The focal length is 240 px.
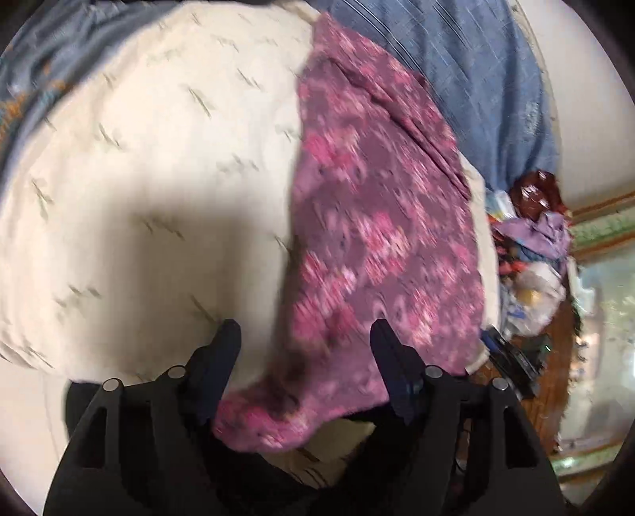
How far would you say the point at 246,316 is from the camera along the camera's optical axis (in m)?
0.119

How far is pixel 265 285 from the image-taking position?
12.6 centimetres

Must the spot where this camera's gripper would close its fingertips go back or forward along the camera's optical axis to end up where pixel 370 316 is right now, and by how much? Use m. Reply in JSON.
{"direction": "forward", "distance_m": 0.035}

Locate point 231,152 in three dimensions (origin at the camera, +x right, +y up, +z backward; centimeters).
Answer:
(-4.2, 5.9, -11.7)

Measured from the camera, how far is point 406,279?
0.654 feet

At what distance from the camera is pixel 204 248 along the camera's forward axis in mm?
107

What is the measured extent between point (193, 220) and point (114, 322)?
0.198 ft

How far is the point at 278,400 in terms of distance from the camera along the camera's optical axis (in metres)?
0.124

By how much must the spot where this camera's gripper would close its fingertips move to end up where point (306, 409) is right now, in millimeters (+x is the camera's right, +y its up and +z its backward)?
(-2, -55, -1)

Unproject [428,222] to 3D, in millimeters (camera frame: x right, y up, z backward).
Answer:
(130, 44, -246)

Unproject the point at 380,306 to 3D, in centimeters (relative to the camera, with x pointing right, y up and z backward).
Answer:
(5.1, -3.2, -17.3)

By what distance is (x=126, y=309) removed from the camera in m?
0.082

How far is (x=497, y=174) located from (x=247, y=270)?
884 millimetres

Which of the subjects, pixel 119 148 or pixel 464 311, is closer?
pixel 119 148

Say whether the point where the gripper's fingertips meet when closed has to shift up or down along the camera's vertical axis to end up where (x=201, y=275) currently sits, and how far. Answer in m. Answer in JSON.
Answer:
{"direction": "up", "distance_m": 0.029}

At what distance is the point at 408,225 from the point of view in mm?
212

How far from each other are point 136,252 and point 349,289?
0.122 m

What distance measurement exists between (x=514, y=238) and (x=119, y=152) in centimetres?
88.9

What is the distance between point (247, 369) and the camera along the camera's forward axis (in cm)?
12.0

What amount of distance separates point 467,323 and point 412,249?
0.686 feet

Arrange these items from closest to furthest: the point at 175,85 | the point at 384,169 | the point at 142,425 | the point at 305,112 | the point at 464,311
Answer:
the point at 142,425 → the point at 175,85 → the point at 305,112 → the point at 384,169 → the point at 464,311

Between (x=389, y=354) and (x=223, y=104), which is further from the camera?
(x=223, y=104)

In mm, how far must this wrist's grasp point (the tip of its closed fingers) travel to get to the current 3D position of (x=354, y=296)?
40

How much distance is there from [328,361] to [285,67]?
223 mm

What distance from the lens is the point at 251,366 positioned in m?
0.122

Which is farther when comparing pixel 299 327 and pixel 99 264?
pixel 299 327

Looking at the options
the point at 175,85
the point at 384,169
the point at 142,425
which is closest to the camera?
the point at 142,425
